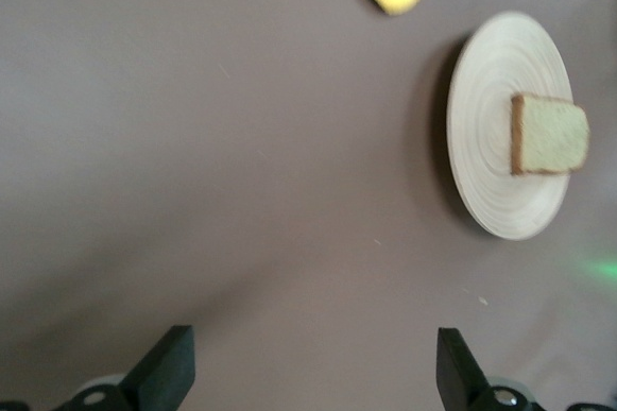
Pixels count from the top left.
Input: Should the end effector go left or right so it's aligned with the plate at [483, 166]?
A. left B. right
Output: B.
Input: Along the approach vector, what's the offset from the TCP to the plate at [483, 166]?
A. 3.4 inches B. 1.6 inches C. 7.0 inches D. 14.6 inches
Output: D.
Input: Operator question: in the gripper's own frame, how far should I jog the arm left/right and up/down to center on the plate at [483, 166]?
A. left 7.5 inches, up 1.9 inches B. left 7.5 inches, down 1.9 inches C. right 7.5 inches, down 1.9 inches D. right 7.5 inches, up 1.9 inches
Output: D.
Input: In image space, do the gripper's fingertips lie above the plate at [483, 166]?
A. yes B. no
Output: B.
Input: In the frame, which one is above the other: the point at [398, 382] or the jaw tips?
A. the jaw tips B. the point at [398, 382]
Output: A.
